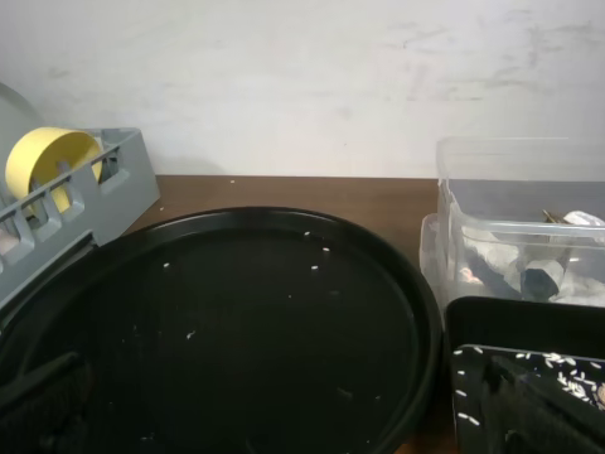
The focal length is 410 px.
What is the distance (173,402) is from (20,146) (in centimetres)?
34.8

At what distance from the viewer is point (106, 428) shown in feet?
0.882

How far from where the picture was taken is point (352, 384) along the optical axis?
0.291 meters

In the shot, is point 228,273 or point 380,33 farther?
point 380,33

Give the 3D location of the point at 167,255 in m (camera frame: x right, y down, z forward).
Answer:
(-0.153, 0.032, 0.454)

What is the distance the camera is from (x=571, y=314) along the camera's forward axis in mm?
294

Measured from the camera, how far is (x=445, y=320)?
31.4 centimetres

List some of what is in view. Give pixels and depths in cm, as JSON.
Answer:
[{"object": "round tray", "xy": [223, 314], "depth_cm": 36.3}]

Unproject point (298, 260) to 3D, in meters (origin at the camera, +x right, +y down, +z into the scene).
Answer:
(-0.005, 0.035, 0.429)

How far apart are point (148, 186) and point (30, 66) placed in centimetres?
29.9

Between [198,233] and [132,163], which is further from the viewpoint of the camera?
[132,163]

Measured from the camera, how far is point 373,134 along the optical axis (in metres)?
0.591

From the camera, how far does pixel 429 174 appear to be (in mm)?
605

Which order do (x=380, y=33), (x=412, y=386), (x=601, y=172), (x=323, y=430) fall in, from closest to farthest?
(x=323, y=430) < (x=412, y=386) < (x=380, y=33) < (x=601, y=172)

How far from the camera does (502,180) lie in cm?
44.0

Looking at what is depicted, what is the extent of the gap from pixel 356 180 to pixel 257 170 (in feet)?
0.515

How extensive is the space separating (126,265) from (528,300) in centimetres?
38.3

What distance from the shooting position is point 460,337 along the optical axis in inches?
12.48
